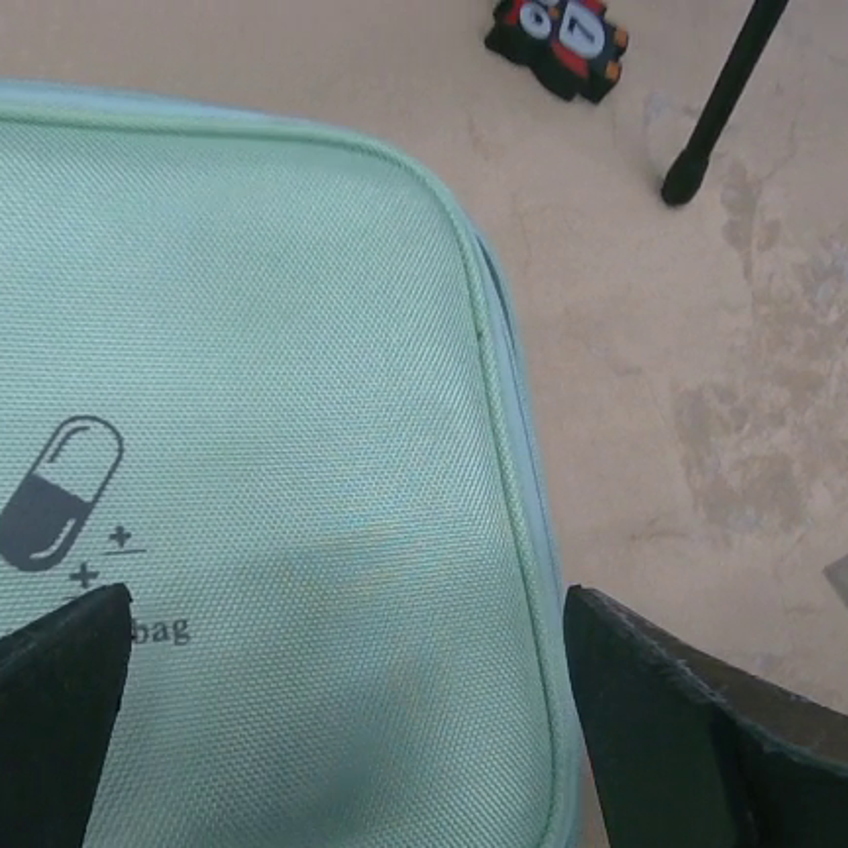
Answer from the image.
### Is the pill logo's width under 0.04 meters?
Yes

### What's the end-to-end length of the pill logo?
0.037 meters

